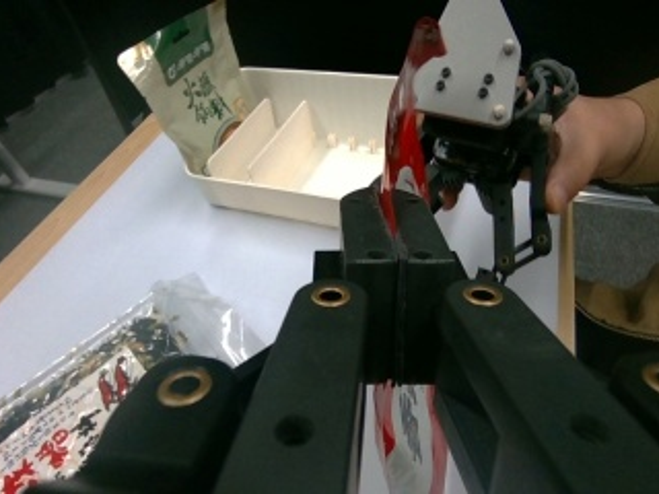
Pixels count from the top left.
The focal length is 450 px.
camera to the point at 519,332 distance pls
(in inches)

The depth is 2.7 inches.

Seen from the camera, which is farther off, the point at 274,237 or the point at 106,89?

Looks like the point at 106,89.

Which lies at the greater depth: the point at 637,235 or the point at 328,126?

The more distant is the point at 637,235.

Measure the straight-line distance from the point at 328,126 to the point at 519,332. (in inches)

Looks like 18.5 inches.

